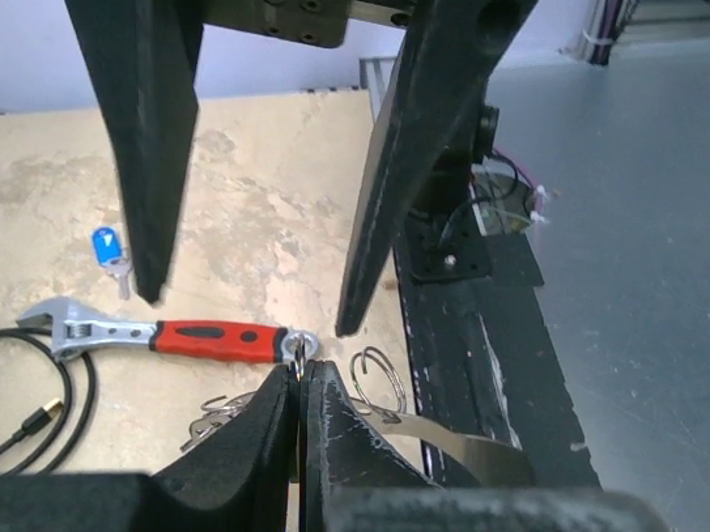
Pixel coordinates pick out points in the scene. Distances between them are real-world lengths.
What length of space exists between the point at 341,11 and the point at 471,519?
137mm

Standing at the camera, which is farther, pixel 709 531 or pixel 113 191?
pixel 113 191

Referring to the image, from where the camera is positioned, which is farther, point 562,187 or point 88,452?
point 562,187

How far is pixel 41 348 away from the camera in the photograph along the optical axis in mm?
456

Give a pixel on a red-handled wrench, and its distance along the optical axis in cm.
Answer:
[212, 340], 44.7 cm

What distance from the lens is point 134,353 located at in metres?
0.460

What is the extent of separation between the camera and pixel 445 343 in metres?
0.457

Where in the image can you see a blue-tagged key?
[110, 247]

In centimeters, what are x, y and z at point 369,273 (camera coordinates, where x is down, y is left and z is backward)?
(0.2, -0.3, -13.1)

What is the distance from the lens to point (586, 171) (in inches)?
23.35

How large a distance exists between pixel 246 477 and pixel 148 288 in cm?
7.2

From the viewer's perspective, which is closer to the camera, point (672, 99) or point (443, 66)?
point (443, 66)

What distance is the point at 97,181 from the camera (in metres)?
0.617

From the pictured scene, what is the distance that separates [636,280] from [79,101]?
0.725 meters

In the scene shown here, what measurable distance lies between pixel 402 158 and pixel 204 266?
436 mm

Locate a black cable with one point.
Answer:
(43, 417)

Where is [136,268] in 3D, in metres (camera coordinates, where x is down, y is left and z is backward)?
(0.001, 0.051, -0.130)

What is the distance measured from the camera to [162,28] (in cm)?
11.0

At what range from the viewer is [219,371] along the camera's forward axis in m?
0.447

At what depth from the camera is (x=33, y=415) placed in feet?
1.335
